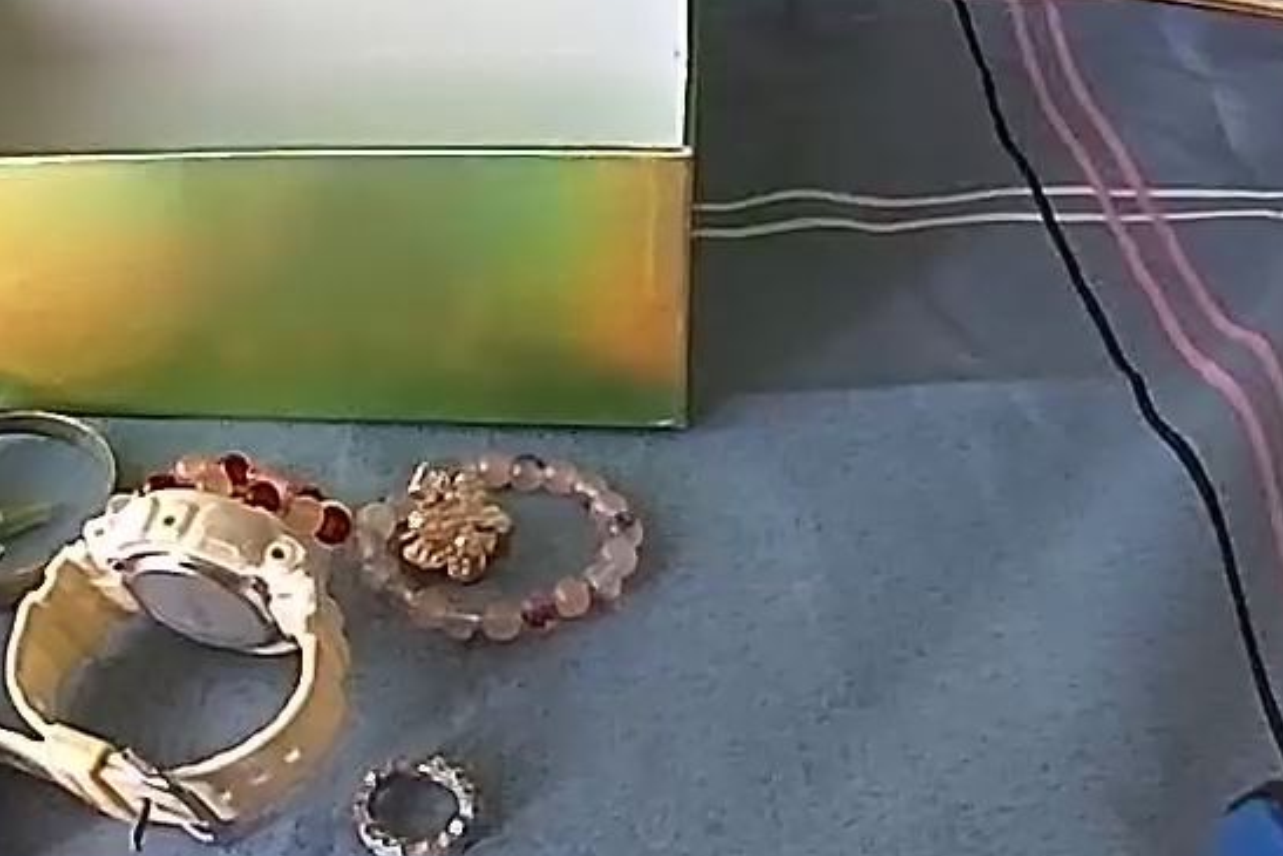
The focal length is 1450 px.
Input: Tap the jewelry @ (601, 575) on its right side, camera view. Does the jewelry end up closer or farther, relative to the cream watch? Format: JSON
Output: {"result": "closer"}
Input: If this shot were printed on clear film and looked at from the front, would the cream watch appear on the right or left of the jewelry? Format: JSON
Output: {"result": "left"}
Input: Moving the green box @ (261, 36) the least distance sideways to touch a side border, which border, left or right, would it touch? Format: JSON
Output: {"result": "left"}
